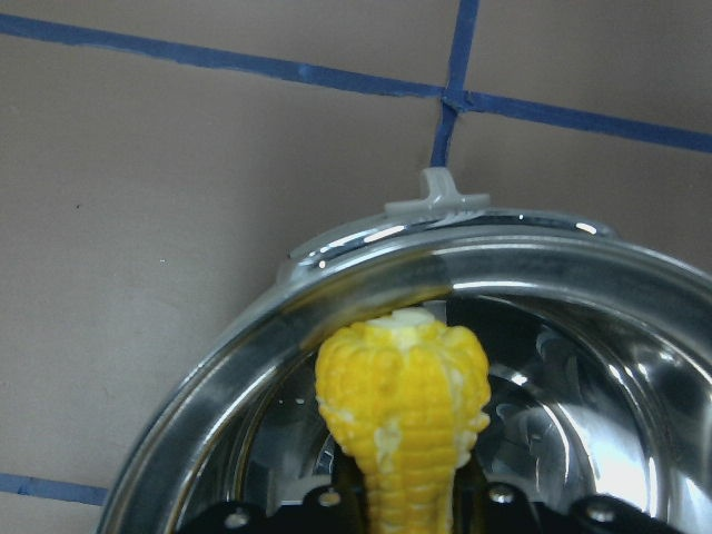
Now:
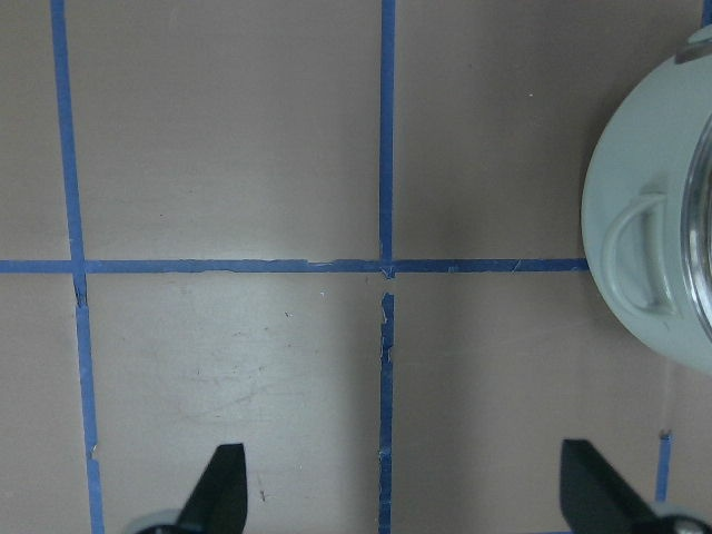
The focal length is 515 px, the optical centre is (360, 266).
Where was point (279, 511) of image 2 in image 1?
out of view
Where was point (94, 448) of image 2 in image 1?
out of view
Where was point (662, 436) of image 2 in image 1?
out of view
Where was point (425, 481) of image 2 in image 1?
out of view
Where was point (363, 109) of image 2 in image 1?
out of view
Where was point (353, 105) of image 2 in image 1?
out of view
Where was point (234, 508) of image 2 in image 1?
on the gripper
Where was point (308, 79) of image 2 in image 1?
out of view
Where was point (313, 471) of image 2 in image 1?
out of view
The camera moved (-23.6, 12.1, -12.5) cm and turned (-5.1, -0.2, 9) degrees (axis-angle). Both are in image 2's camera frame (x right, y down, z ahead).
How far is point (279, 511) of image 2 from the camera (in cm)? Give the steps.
Match in image 1: out of view, so can't triangulate
Estimated depth ≈ 43.3 cm
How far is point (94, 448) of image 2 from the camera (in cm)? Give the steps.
Match in image 1: out of view, so can't triangulate
Estimated depth ≈ 41.8 cm
